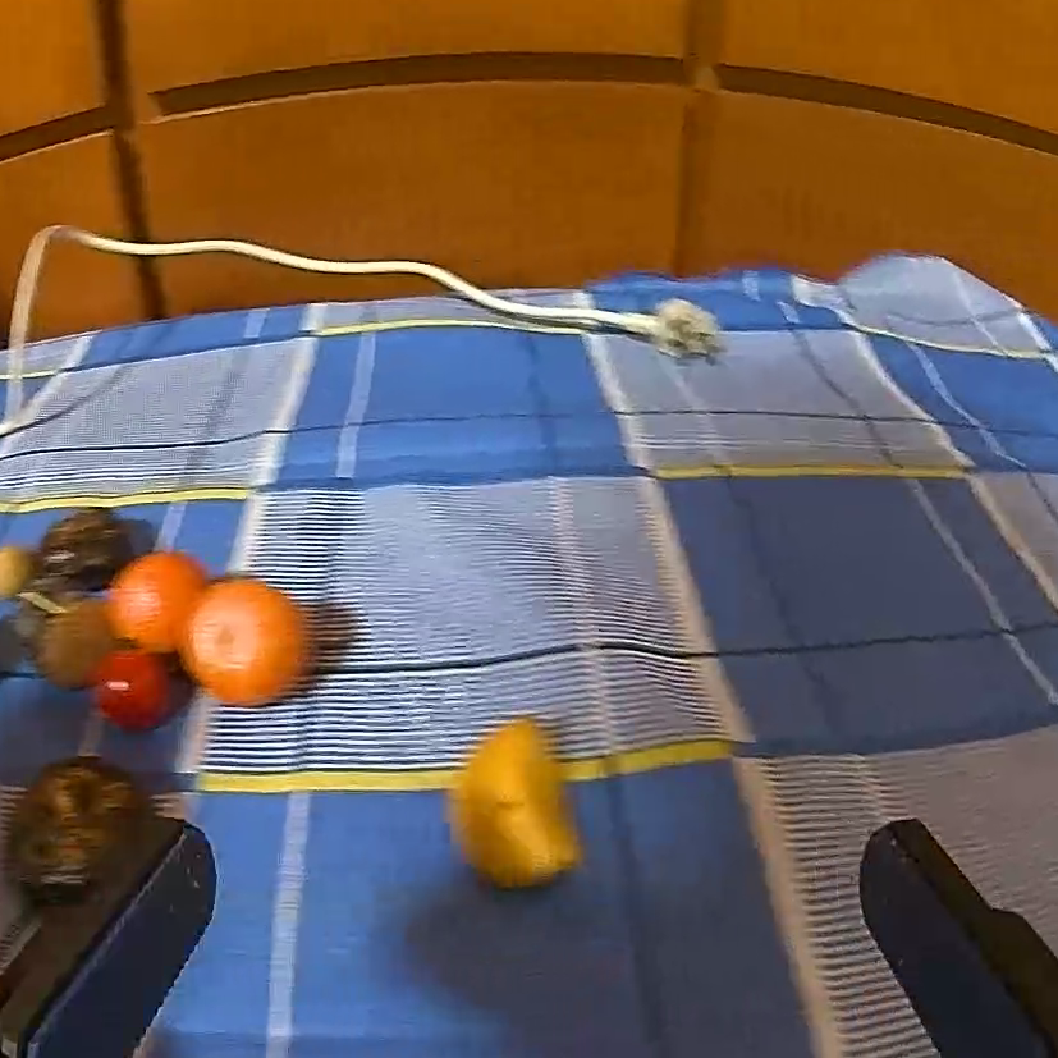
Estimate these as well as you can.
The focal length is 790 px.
Along the camera's viewing axis, the blue checked cloth @ <911, 554> is 0.314 m out.
The yellow fruit wedge @ <505, 802> lies at roughly 0.199 m from the camera.
From the image, the width of the yellow fruit wedge @ <505, 802> is estimated at 0.032 m.
Seen from the camera, of the small red fruit @ <137, 692> and the dark wrinkled fruit @ <73, 814> the further one is the small red fruit.
